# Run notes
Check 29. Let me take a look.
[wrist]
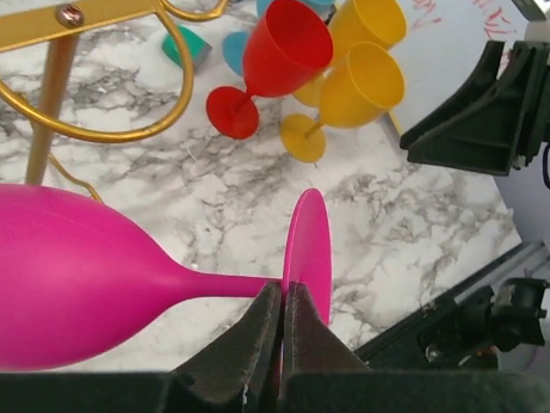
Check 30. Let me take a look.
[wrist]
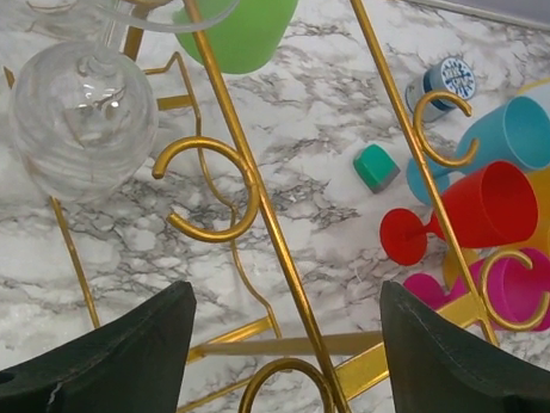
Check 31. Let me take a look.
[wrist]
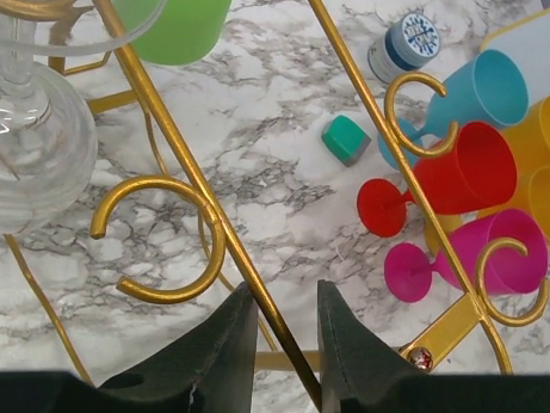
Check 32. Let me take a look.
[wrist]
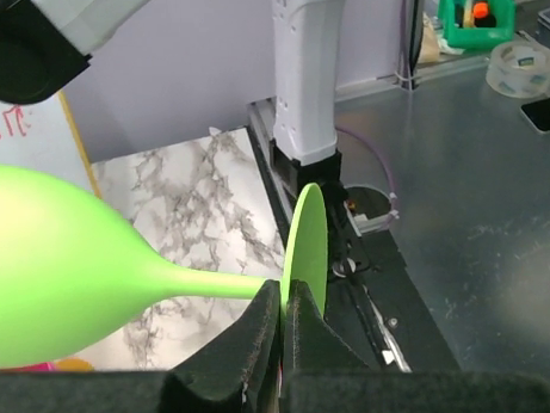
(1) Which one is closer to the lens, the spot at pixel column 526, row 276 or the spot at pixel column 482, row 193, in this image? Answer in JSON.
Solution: {"estimate": "spot at pixel column 526, row 276"}
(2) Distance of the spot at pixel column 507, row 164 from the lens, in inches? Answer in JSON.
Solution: {"estimate_in": 27.5}
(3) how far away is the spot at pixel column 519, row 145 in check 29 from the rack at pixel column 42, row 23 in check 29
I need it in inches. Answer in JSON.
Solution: {"estimate_in": 13.5}
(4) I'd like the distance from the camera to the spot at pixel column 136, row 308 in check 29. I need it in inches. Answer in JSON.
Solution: {"estimate_in": 6.9}
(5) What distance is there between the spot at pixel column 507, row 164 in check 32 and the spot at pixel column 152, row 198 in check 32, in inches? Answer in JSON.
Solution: {"estimate_in": 21.8}
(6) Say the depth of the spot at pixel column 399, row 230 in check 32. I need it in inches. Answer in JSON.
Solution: {"estimate_in": 25.1}
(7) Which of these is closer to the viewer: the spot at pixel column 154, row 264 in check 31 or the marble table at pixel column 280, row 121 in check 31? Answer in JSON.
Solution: {"estimate": "spot at pixel column 154, row 264 in check 31"}
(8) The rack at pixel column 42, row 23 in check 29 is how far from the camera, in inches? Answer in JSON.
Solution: {"estimate_in": 6.8}
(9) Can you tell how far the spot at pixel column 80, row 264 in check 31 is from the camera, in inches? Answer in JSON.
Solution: {"estimate_in": 16.8}
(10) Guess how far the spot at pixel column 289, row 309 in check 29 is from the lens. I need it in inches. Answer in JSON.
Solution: {"estimate_in": 4.6}
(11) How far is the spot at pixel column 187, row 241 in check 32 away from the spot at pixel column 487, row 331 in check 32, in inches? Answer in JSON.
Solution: {"estimate_in": 16.2}
